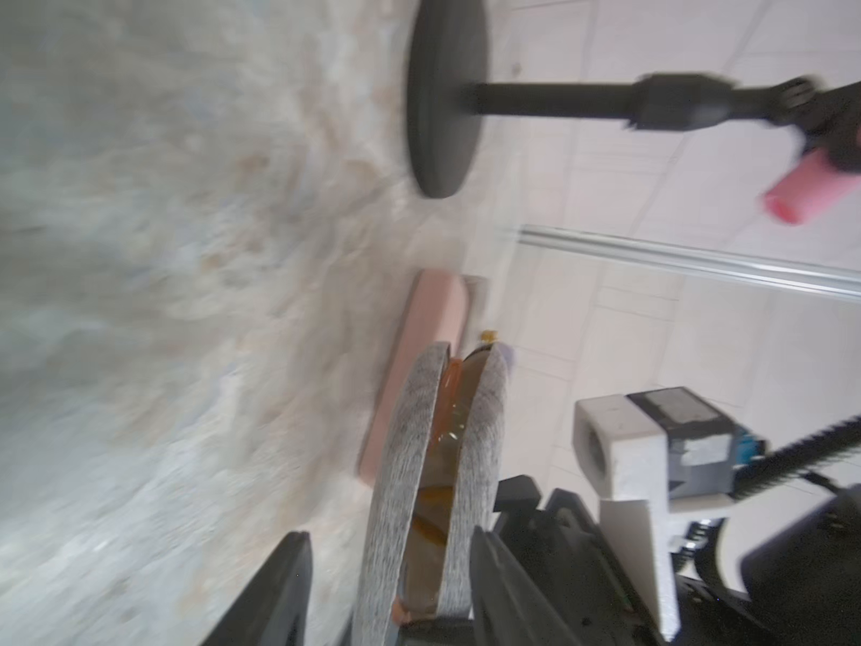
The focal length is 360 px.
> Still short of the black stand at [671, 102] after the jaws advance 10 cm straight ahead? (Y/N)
Y
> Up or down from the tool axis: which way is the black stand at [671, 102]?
up
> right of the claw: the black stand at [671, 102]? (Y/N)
Y
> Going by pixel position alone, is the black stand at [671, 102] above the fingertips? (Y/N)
Y
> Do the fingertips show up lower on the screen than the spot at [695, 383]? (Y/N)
Y
